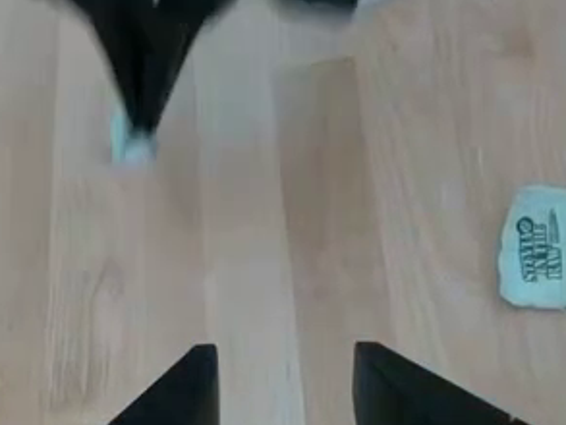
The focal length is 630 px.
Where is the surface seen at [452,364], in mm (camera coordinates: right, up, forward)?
(78, -71, 294)

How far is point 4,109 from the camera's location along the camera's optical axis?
1.295 feet

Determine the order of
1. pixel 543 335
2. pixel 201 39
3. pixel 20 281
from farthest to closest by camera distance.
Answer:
pixel 201 39
pixel 20 281
pixel 543 335

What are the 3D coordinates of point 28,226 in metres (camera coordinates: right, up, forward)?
(-0.152, -0.009, 0.360)

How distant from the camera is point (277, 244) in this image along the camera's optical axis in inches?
13.00

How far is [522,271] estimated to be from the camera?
301 mm

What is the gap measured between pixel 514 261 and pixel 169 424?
261 millimetres

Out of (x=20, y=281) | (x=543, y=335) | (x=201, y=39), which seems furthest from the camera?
(x=201, y=39)

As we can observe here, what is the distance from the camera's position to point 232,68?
0.38 m

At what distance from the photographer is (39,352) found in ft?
1.08

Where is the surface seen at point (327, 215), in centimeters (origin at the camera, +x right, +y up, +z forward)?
(2.2, -0.2, 33.2)

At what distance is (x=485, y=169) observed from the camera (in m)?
0.33

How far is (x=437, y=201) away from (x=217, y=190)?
4.59 inches

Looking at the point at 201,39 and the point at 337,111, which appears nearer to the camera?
the point at 337,111

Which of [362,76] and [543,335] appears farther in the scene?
[362,76]

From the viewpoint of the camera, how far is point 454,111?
0.34m

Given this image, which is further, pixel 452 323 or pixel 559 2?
pixel 559 2

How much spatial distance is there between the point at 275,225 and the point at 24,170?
0.536ft

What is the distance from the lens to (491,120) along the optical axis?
33.7 centimetres

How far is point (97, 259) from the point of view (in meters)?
0.34

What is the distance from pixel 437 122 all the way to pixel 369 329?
0.381ft

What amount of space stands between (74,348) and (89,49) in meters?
0.19

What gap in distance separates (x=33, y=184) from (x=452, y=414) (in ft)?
1.12
